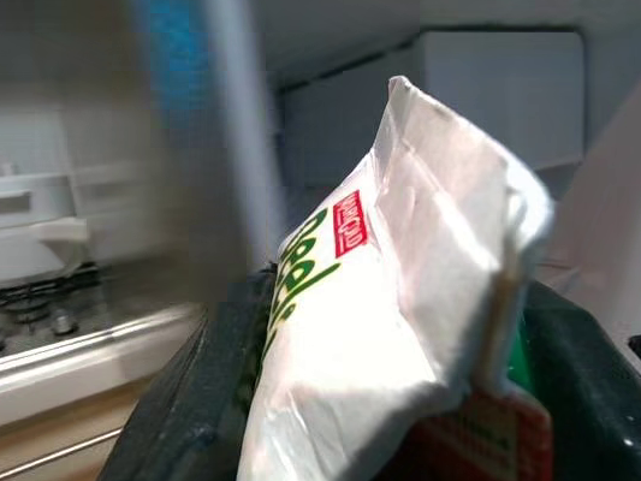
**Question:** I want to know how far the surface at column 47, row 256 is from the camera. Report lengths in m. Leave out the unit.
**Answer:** 0.859

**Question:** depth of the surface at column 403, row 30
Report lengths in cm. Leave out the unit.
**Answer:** 34.4

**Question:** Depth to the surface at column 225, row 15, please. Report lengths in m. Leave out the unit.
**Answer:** 0.162

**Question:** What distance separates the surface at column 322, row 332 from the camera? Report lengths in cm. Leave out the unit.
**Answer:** 6.2

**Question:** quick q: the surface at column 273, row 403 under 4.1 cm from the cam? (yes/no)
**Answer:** no

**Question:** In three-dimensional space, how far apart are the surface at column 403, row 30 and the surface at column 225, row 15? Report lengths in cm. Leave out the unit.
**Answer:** 21.7

